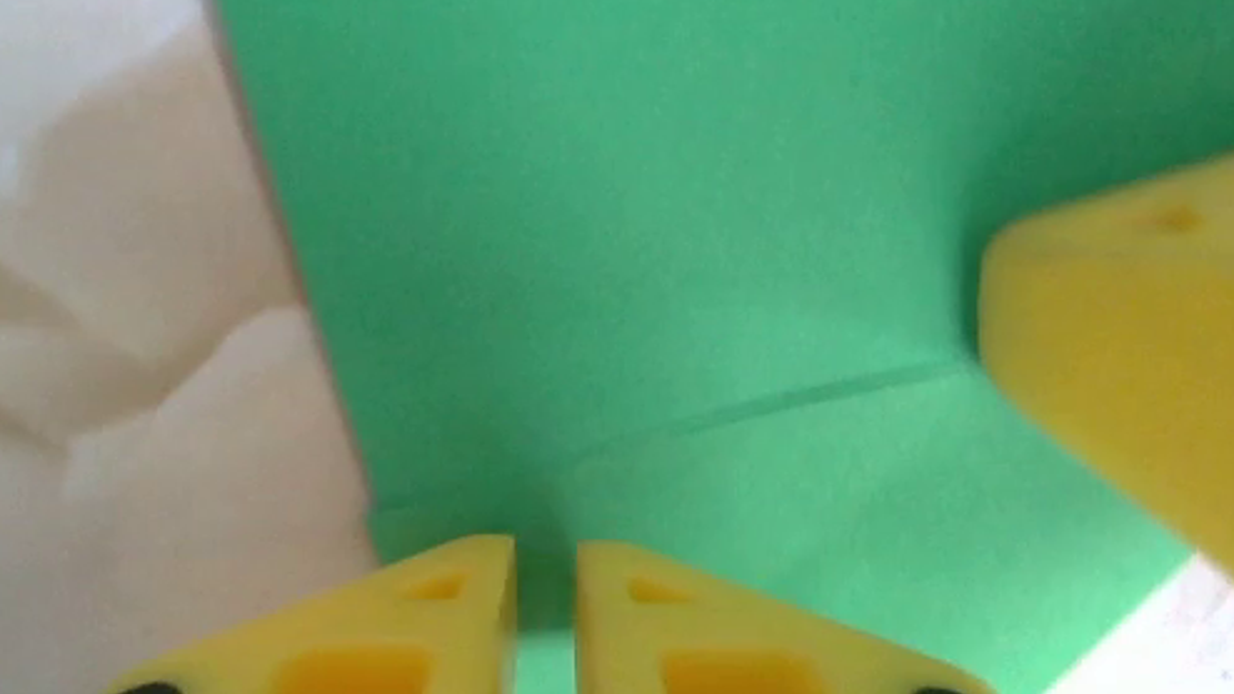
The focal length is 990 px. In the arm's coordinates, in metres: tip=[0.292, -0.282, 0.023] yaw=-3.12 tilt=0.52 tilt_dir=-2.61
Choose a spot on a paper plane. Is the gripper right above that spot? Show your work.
Paper plane: at (708, 21)
Where the gripper would land: (522, 556)
Gap right in the image ≈ 0.017 m
Gap up in the image ≈ 0.053 m
Image right, in the arm's axes = (cos(yaw), sin(yaw)) = (cos(-3.12), sin(-3.12)) = (-1.000, -0.022)
Image up, in the arm's axes = (-sin(yaw), cos(yaw)) = (0.022, -1.000)
Move = gap right * image right + gap up * image up = 0.017 * (-1.000, -0.022) + 0.053 * (0.022, -1.000) = (-0.016, -0.053) m
New position = tip + move = (0.292, -0.282) + (-0.016, -0.053) = (0.276, -0.335) m
Length of the move = sqrt((-0.016)^2 + (-0.053)^2) = 0.055 m
Lined up (within 0.02 m)? 0.055 >= 0.02, so no
